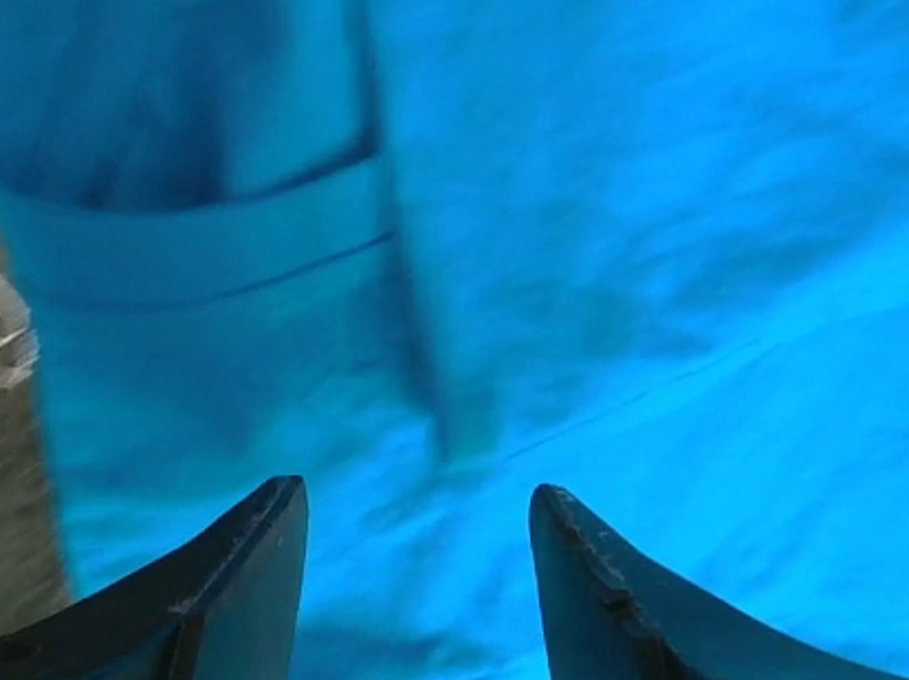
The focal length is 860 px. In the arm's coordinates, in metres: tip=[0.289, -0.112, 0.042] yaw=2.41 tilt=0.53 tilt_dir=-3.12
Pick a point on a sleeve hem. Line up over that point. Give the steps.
Sleeve hem: at (207, 254)
Spot straight below the gripper: (363, 428)
Gap right in the picture ≈ -0.028 m
Gap up in the picture ≈ 0.043 m
Picture right, in the arm's axes = (cos(yaw), sin(yaw)) = (cos(2.41), sin(2.41)) = (-0.744, 0.668)
Picture up, in the arm's axes = (-sin(yaw), cos(yaw)) = (-0.668, -0.744)
Move = gap right · picture right + gap up · picture up = -0.028 · (-0.744, 0.668) + 0.043 · (-0.668, -0.744) = (-0.008, -0.051) m
Goal = tip + move = (0.289, -0.112) + (-0.008, -0.051) = (0.281, -0.163) m
Length of the move = √((-0.008)² + (-0.051)²) = 0.052 m
Lined up to begin with (within 0.02 m)? 0.052 ≥ 0.02, so no
